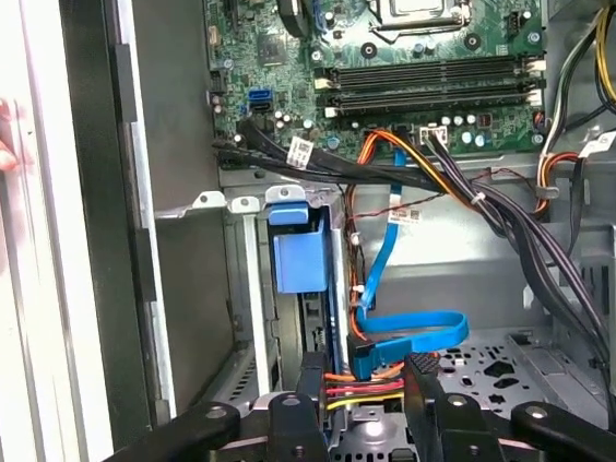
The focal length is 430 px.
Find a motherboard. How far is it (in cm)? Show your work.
Pixel: (342, 38)
Opposite edges: (208, 48), (543, 48)
Apparent span = 543 − 208 = 335 px
Real span ≈ 24.6 cm
Distance from the camera = focal length × real span ÷ apparent span = 430 × 24.6 ÷ 335 = 31.6 cm
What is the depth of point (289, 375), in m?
0.20
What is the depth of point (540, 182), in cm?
30.5
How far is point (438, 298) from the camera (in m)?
0.35
